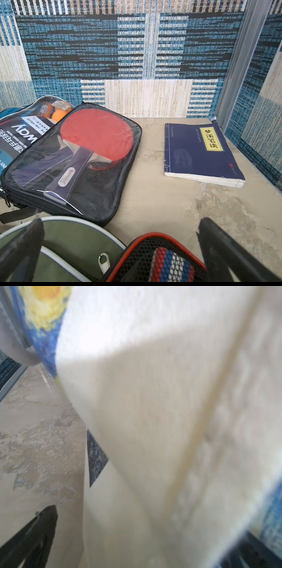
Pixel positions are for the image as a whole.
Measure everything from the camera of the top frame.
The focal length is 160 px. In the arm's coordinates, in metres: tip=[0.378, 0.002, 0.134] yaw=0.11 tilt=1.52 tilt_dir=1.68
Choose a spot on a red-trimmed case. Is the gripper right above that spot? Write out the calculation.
Red-trimmed case: at (145, 247)
Spot straight below the gripper: (123, 276)
Gap right in the image ≈ 0.019 m
Gap up in the image ≈ 0.019 m
Image right, in the arm's axes = (cos(yaw), sin(yaw)) = (cos(0.11), sin(0.11)) = (0.994, 0.110)
Image up, in the arm's axes = (-sin(yaw), cos(yaw)) = (-0.110, 0.994)
Move = gap right · image right + gap up · image up = 0.019 · (0.994, 0.110) + 0.019 · (-0.110, 0.994) = (0.017, 0.021) m
Goal = tip + move = (0.378, 0.002) + (0.017, 0.021) = (0.395, 0.023) m
Distance to move = √(0.017² + 0.021²) = 0.027 m
Lined up (within 0.02 m)? 0.027 ≥ 0.02, so no
